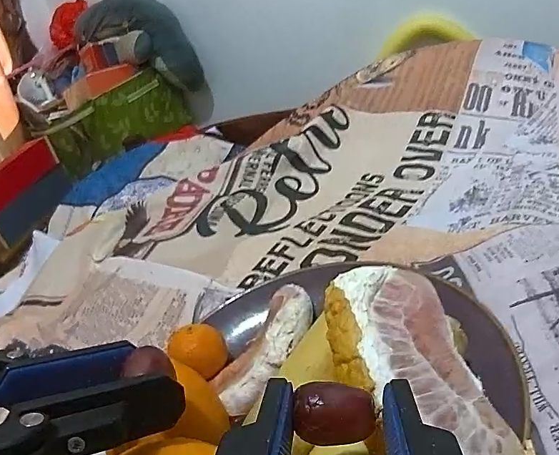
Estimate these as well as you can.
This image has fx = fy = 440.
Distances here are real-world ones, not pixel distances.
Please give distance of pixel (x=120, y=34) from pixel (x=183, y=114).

439 mm

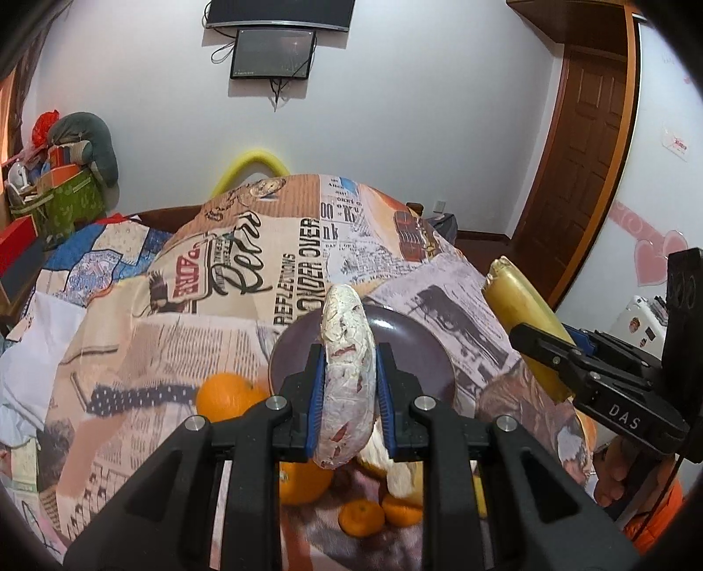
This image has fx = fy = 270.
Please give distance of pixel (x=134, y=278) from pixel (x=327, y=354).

379 mm

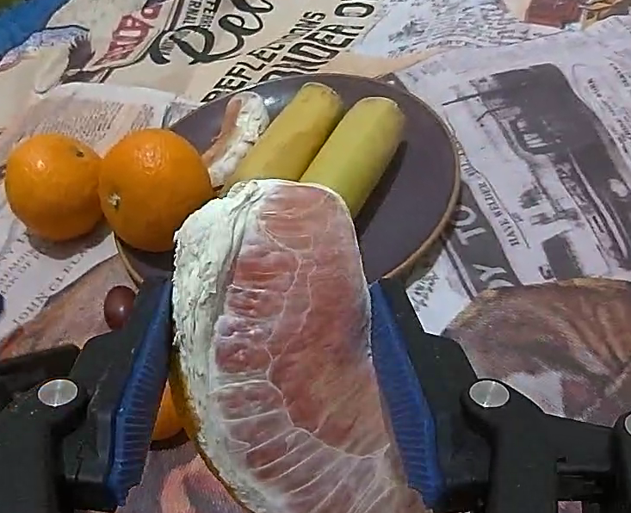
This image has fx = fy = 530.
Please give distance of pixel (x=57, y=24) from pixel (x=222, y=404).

1096 mm

